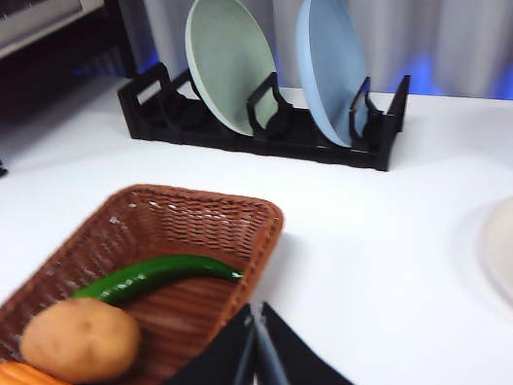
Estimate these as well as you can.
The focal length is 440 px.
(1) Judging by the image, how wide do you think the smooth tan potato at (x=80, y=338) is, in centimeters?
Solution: ~8.5 cm
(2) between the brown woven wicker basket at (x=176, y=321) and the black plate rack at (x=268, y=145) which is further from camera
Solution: the black plate rack
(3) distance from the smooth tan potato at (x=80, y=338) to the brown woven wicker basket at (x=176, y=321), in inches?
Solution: ~3.8 in
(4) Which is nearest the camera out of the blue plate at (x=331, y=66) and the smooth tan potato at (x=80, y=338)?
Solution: the smooth tan potato
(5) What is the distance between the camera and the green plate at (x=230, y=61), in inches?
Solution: ~25.3 in
